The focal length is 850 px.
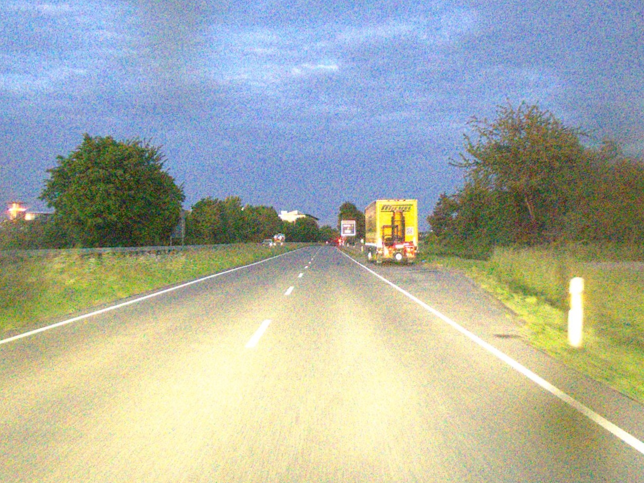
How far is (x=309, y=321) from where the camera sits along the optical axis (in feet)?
53.9

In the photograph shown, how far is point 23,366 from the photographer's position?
10257 mm

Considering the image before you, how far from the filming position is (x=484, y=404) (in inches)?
318

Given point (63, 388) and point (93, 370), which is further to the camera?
point (93, 370)

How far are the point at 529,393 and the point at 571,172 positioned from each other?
48273mm

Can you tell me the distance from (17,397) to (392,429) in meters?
3.81

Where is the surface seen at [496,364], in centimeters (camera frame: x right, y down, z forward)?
(220, 148, 1066)

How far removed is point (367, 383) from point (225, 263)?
3786 cm

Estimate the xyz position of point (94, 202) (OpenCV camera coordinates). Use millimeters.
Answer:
(-20514, -3346, 77297)

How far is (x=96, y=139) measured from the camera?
259 ft

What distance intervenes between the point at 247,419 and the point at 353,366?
3291mm

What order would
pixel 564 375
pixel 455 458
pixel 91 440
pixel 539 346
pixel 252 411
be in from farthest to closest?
pixel 539 346 → pixel 564 375 → pixel 252 411 → pixel 91 440 → pixel 455 458

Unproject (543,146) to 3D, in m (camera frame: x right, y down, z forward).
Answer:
(14.11, -5.72, 53.51)

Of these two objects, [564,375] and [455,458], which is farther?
[564,375]

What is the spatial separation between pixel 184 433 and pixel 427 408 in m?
2.36

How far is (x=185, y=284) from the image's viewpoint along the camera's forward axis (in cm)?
2912

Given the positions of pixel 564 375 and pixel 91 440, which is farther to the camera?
pixel 564 375

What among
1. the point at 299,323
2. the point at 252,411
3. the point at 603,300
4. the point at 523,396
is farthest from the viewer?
the point at 603,300

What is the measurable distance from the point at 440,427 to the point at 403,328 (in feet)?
26.2

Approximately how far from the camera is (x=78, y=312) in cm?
1782

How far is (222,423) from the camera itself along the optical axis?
7.26 m

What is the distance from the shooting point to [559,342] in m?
12.5

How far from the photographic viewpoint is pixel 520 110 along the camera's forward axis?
55.7 metres
